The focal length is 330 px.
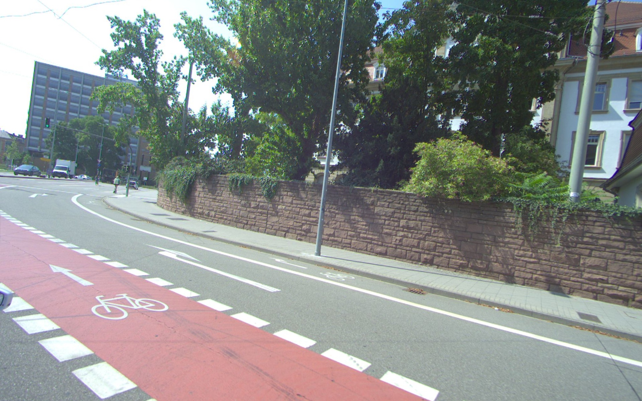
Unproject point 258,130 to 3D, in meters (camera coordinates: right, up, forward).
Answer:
(-5.93, 7.12, 30.84)

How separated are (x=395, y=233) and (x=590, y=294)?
5514 mm

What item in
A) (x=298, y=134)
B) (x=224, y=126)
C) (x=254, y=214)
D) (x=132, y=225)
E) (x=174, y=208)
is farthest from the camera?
(x=224, y=126)

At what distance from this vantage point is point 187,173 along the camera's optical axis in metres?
18.7

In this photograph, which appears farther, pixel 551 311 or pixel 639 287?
pixel 639 287

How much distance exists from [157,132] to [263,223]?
63.3 ft

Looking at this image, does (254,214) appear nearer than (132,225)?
No

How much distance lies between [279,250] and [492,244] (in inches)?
258

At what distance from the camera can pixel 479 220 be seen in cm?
1019

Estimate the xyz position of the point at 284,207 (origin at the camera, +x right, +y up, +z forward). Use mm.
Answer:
(-1640, 101, 14303)

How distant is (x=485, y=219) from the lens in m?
10.1

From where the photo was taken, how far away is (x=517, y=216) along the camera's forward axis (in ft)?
31.5

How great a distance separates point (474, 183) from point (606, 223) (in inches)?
131

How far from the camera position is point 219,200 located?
16798 millimetres

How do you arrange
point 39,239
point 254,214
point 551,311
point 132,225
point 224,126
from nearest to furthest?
point 551,311
point 39,239
point 132,225
point 254,214
point 224,126

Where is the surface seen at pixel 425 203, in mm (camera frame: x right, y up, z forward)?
(3444, 198, 11067)

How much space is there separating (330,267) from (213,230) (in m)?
6.63

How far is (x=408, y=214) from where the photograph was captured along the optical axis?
37.3ft

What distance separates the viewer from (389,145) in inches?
529

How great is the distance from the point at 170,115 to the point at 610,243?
3576 cm

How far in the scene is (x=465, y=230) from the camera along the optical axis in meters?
10.4

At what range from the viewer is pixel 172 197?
66.2 feet

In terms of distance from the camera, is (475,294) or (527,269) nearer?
(475,294)
